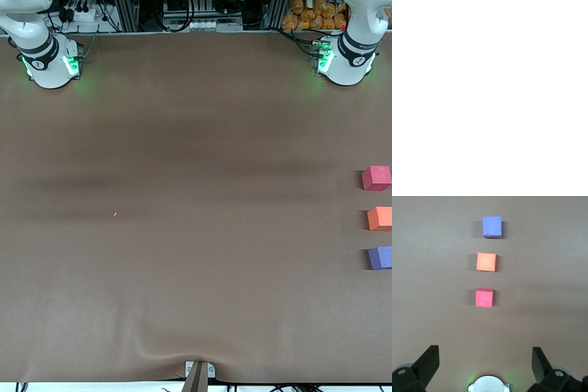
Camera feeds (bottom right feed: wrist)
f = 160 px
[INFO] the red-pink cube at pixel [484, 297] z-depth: 58 centimetres
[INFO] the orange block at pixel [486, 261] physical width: 7 centimetres
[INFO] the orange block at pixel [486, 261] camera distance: 55 centimetres
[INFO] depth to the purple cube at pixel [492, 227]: 52 centimetres
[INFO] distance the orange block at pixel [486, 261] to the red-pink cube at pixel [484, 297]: 13 centimetres
